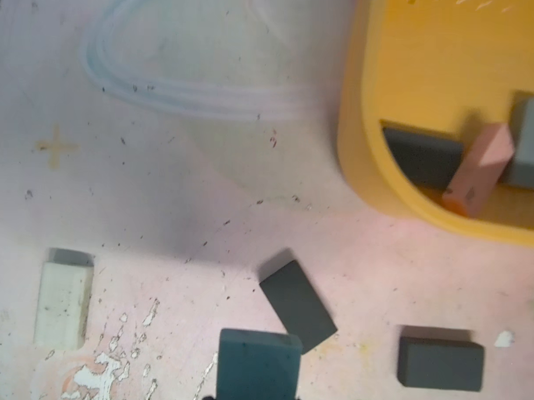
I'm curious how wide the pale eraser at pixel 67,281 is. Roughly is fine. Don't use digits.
three centimetres

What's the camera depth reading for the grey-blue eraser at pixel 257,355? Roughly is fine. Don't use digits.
eight centimetres

